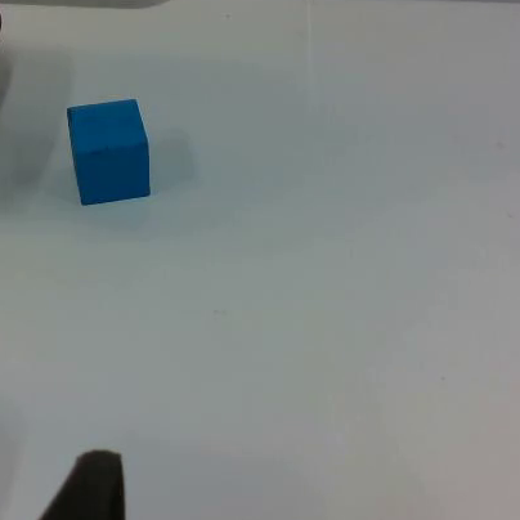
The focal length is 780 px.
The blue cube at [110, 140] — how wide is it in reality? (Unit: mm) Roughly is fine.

~48 millimetres

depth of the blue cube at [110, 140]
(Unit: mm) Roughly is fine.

~515 millimetres

